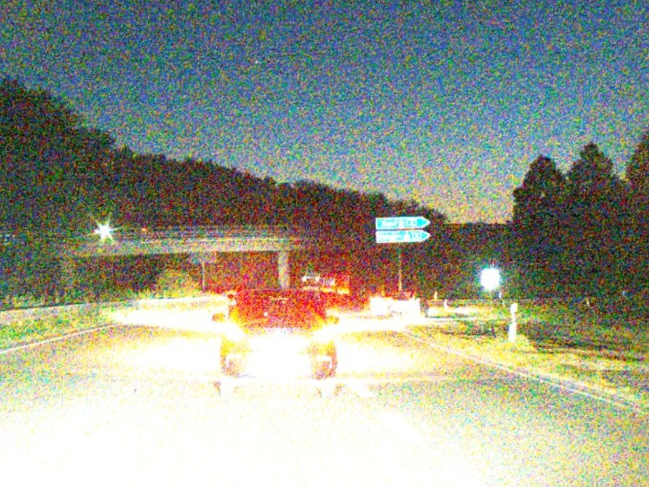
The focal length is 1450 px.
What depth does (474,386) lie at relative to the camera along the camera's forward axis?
23300mm

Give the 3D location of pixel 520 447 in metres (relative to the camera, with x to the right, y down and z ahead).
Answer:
(1.95, 1.94, 14.52)

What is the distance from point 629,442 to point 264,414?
4685mm

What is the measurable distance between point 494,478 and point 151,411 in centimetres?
655

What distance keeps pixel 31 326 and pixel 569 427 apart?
1147 inches

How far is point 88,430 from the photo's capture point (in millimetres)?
15122

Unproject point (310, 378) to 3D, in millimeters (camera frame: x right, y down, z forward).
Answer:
(-179, 1685, 18815)

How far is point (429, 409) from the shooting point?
61.0ft

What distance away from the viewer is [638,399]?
67.4ft

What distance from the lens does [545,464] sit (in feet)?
42.9

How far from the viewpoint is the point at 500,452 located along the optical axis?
14000mm

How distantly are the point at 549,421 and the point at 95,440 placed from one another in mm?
5771

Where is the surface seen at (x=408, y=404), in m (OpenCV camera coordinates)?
(1.11, 2.06, 19.38)

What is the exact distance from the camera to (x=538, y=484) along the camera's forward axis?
11645 mm

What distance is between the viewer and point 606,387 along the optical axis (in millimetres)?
22254

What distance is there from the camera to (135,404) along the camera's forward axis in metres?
18.4

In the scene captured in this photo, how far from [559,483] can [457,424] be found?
4.86 m
